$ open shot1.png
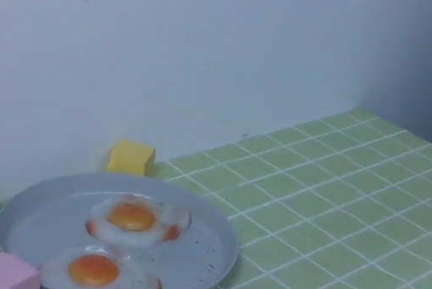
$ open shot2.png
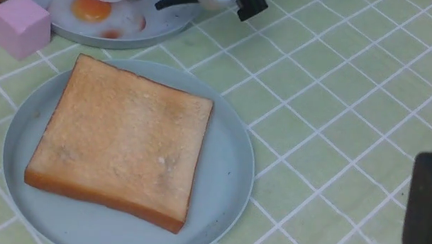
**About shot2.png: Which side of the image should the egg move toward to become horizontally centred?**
right

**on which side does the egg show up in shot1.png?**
left

